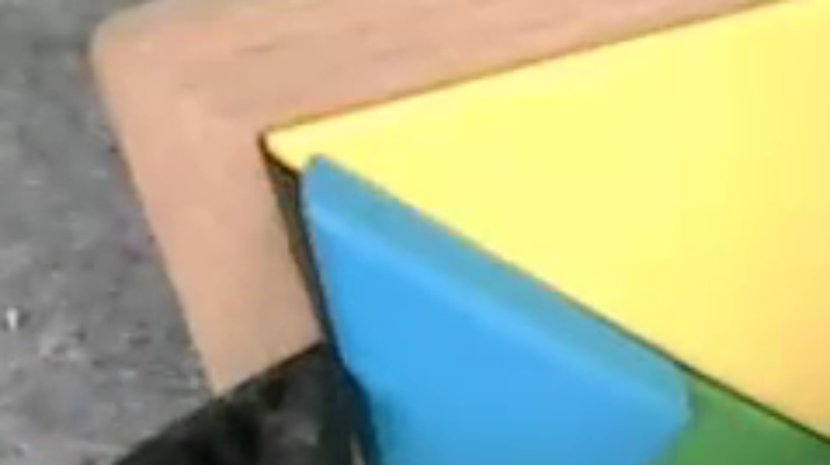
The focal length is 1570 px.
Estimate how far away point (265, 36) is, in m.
0.115
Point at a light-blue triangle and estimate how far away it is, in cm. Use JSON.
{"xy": [519, 411], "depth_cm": 12.3}
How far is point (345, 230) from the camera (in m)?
0.116
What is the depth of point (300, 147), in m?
0.118
